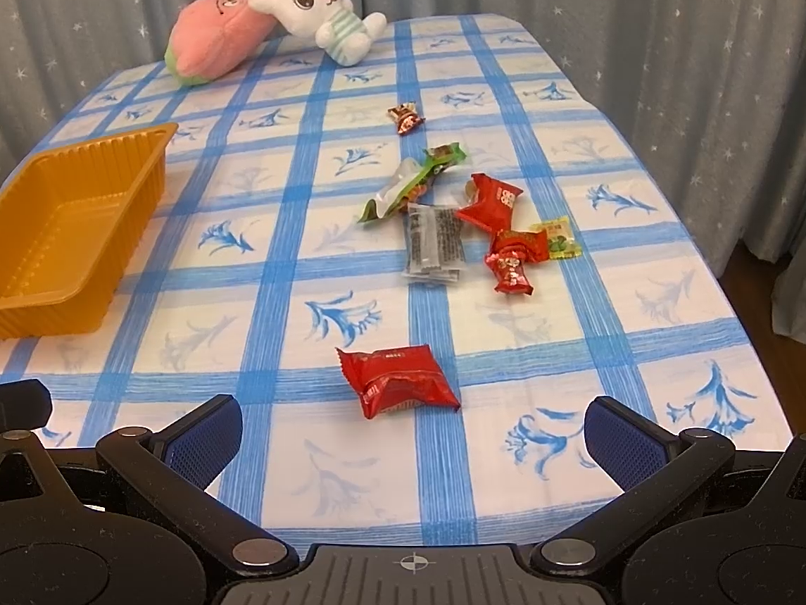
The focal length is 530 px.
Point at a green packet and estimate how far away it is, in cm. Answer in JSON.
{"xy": [412, 179], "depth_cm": 45.3}
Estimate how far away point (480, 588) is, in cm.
5.1
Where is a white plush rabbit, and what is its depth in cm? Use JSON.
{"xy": [310, 10], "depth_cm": 66.2}
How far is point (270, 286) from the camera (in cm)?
40.5
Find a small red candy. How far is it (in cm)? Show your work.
Position in the image: (388, 379)
Edges: (350, 384), (443, 374)
Span in the image = √((443 - 350)² + (384 - 374)²) = 94 px
Actual span ≈ 5.5 cm
Distance from the camera = focal length · actual span / span in the image = 530 · 5.5 / 94 = 31.0 cm
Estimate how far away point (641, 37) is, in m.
1.01
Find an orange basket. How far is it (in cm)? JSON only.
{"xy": [41, 267], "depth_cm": 45.1}
